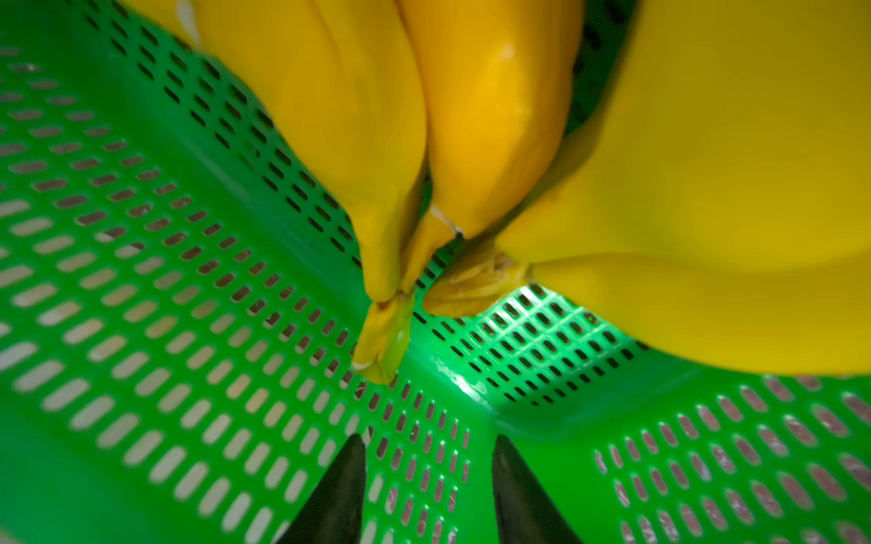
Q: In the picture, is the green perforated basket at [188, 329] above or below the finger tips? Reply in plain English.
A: In the picture, the green perforated basket at [188, 329] is above the finger tips.
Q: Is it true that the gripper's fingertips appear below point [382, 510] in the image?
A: No.
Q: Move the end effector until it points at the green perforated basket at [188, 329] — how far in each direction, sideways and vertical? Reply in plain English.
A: That's 0.081 meters to the left and 0.026 meters up.
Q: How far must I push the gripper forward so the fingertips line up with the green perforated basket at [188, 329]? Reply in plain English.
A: Approx. 0.021 meters.
